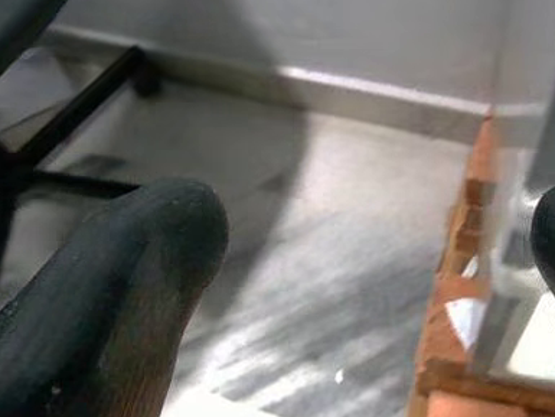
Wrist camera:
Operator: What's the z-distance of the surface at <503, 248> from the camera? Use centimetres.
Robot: around 32.6 cm
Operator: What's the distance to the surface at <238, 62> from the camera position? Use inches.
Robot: around 38.7 in
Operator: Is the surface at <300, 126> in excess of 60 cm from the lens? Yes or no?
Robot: yes
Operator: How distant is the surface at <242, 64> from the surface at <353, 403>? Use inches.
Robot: around 22.0 in
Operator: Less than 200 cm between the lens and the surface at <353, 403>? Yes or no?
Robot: yes
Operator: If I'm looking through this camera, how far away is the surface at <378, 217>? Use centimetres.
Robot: around 89.0 cm
